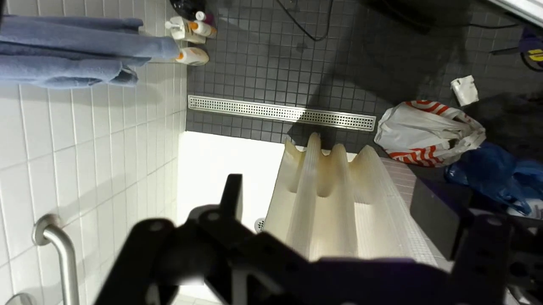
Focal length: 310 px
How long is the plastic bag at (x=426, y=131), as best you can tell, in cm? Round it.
43 centimeters

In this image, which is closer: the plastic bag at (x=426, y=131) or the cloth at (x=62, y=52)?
The cloth

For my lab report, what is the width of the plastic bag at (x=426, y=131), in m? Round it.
0.29 meters

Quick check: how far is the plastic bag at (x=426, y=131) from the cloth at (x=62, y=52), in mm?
1288 millimeters

